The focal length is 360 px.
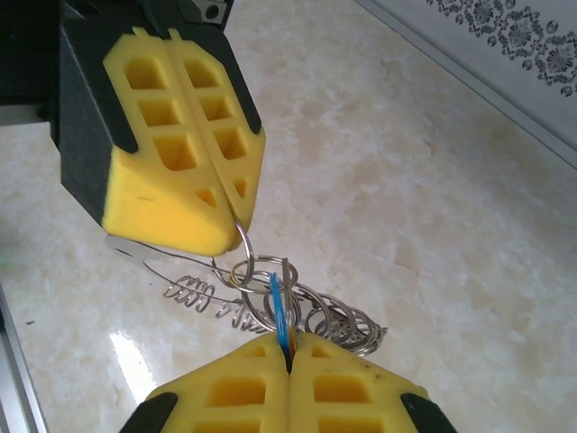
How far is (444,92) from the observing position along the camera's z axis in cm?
51.9

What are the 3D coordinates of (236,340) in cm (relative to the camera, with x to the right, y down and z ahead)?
(-6.1, 14.1, 41.6)

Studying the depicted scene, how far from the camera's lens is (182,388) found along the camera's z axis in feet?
0.21

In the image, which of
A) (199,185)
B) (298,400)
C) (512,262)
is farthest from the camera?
(512,262)

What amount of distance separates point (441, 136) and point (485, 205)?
0.372 ft

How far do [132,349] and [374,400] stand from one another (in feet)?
1.43

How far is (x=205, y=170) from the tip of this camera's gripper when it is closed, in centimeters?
5.5

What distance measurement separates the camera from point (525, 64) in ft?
1.54

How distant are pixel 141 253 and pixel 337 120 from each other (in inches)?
13.19

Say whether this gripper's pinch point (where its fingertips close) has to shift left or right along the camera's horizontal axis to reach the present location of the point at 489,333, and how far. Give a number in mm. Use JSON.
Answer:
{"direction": "right", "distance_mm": 220}

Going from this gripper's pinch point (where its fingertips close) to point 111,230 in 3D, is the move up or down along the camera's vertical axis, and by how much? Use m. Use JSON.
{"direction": "up", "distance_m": 0.032}

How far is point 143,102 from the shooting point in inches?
3.66

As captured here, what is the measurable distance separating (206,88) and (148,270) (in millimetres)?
405

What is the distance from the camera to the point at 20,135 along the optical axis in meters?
0.59

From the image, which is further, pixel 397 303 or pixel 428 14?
pixel 428 14

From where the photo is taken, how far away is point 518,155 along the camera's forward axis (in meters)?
0.47

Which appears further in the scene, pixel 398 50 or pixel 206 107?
pixel 398 50

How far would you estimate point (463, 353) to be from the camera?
1.256 ft

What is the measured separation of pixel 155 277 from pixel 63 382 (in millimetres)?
159

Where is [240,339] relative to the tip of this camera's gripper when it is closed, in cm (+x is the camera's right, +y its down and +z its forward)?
(-5.8, 10.5, 32.3)

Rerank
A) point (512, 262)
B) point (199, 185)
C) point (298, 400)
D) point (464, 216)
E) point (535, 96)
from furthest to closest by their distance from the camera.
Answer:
point (535, 96) > point (464, 216) > point (512, 262) > point (199, 185) > point (298, 400)

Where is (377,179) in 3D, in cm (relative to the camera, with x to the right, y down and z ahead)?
(11.9, -5.5, 47.7)

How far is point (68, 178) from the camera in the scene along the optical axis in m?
0.12

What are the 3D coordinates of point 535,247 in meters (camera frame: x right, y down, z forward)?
(0.293, 0.032, 0.417)

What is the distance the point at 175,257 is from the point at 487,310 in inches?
15.10

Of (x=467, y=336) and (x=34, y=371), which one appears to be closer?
(x=467, y=336)

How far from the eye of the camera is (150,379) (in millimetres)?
410
